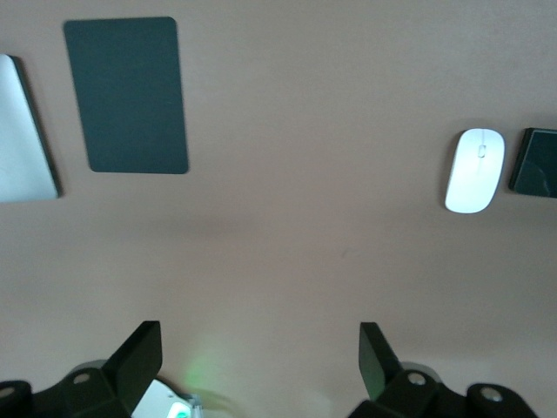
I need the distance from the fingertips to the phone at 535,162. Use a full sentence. The straight-line distance between the gripper tips and the phone at 535,162 is 44.0 cm.
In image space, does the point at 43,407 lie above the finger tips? No.
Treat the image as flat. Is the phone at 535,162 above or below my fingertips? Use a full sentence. The phone at 535,162 appears above the fingertips in the image.
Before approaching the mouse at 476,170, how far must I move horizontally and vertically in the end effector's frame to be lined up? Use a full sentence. In the gripper's own frame, pointing the fingers straight at the mouse at 476,170 calls for a shift of 25.6 cm right and 9.3 cm up.
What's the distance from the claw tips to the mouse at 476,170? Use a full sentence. Distance from the claw tips to the mouse at 476,170 is estimated at 38.2 cm.
